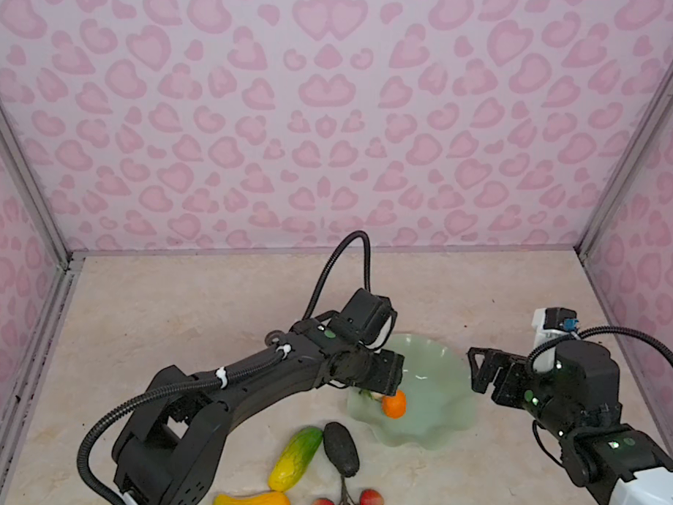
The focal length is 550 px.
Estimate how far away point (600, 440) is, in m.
0.588
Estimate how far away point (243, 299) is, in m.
1.157
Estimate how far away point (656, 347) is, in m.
0.645
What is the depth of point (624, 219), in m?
1.141
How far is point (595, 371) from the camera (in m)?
0.592
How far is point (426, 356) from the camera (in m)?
0.992
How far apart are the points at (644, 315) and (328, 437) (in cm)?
69.5
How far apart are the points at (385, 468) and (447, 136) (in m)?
0.631
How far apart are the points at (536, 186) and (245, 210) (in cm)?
61.6
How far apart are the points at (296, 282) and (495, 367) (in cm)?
53.6
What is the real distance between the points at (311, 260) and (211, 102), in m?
0.402
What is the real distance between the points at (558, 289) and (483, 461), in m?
0.449
